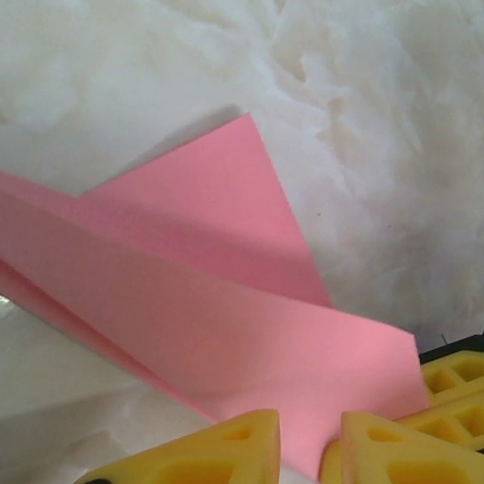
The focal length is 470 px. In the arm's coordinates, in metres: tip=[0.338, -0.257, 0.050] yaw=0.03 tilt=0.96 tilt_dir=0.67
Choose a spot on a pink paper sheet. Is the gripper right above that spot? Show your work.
Pink paper sheet: at (201, 332)
Where the gripper would land: (225, 409)
Offset right in the picture ≈ -0.009 m
Offset up in the picture ≈ 0.019 m
Picture right, in the arm's axes = (cos(yaw), sin(yaw)) = (cos(0.03), sin(0.03)) = (1.000, 0.030)
Picture up, in the arm's axes = (-sin(yaw), cos(yaw)) = (-0.030, 1.000)
Move = offset right · picture right + offset up · picture up = -0.009 · (1.000, 0.030) + 0.019 · (-0.030, 1.000) = (-0.010, 0.019) m
Goal = tip + move = (0.338, -0.257) + (-0.010, 0.019) = (0.328, -0.238) m
Length of the move = √((-0.010)² + 0.019²) = 0.021 m
Lined up (within 0.02 m)? 0.021 ≥ 0.02, so no
